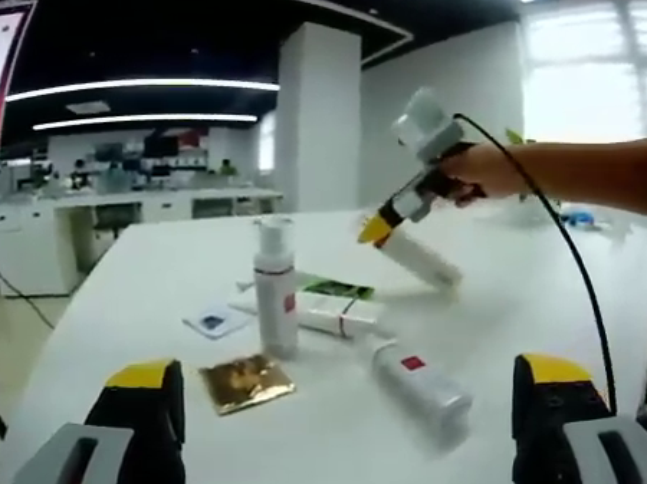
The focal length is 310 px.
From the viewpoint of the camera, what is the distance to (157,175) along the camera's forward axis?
4541mm

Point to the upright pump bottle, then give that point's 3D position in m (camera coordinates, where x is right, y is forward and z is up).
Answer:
[276,289], at (-0.038, 0.246, -0.039)

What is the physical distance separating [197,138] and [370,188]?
3.288 meters

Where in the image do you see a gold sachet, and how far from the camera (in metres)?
(246, 382), 0.219 metres

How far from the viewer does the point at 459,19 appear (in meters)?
2.307

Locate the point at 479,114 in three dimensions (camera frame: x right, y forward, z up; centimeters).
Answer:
(146.7, 242.0, 120.0)

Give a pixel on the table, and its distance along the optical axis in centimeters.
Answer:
(545, 292), 37.4 centimeters

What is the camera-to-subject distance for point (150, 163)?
4448 millimetres

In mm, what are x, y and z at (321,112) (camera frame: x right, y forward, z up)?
(-34, 2860, 1292)

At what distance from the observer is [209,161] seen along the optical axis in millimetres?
5242

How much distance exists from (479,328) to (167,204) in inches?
93.38

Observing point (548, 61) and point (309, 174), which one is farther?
point (309, 174)

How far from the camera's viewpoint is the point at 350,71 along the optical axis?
9.471ft

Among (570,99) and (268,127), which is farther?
(268,127)

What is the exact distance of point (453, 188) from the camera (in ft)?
1.052

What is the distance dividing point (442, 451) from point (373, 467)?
0.045 metres

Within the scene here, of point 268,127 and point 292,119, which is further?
point 268,127

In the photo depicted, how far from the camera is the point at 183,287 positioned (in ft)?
1.349

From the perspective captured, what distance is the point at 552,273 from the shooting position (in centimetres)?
45.7

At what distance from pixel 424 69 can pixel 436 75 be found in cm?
21.0
